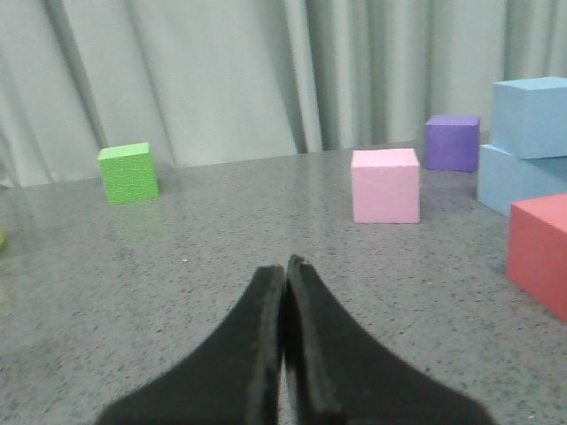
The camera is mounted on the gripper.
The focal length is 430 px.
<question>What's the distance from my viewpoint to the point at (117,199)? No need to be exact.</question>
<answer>approx. 0.55 metres</answer>
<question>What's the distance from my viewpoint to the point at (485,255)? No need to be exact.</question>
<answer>approx. 0.35 metres</answer>
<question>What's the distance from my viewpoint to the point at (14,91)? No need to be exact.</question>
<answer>approx. 0.62 metres</answer>
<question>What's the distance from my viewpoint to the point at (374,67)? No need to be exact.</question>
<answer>approx. 0.72 metres</answer>
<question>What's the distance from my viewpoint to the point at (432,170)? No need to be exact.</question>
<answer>approx. 0.57 metres</answer>
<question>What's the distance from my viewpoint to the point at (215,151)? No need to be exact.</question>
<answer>approx. 0.69 metres</answer>
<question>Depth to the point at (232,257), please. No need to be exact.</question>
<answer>approx. 0.39 metres</answer>
